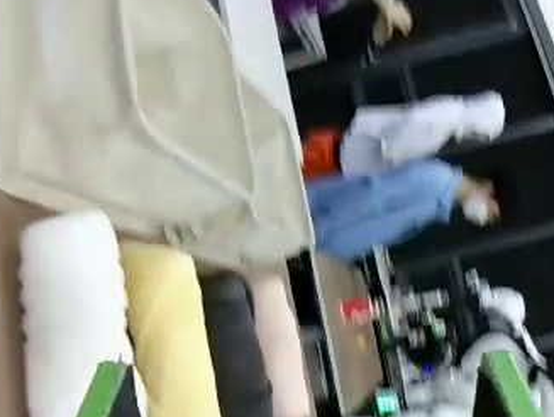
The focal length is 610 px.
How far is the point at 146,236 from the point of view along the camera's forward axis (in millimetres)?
686

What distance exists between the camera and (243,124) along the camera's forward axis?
691mm

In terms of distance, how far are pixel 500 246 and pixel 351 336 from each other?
1675 mm

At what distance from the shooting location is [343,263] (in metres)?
2.67

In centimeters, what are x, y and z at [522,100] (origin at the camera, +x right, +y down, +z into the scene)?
(156.3, -68.5, 366.5)

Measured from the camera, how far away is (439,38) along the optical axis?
3.85m

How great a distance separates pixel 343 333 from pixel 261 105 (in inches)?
60.59

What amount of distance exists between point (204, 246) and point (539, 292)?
3331 millimetres

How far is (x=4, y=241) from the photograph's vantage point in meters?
0.44

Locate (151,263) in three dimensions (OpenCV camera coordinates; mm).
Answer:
(-119, 52, 572)

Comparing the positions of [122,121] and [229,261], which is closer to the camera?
[122,121]

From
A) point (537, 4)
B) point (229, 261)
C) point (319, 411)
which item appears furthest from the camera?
point (537, 4)

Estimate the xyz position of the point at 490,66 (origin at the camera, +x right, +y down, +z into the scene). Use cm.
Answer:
(138.0, -91.6, 374.8)

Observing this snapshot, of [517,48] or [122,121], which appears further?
[517,48]

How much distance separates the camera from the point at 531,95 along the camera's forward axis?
11.974 ft

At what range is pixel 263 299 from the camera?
1.06 m

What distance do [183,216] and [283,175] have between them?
0.40m

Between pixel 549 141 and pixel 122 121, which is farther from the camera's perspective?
pixel 549 141

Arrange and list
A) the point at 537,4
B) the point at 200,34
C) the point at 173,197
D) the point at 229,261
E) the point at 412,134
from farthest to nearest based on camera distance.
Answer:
the point at 537,4
the point at 412,134
the point at 229,261
the point at 200,34
the point at 173,197

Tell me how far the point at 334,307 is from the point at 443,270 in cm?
175.3

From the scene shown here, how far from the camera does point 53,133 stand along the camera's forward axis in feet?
1.43

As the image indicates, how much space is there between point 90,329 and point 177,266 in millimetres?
171

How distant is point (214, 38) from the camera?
71.0 cm
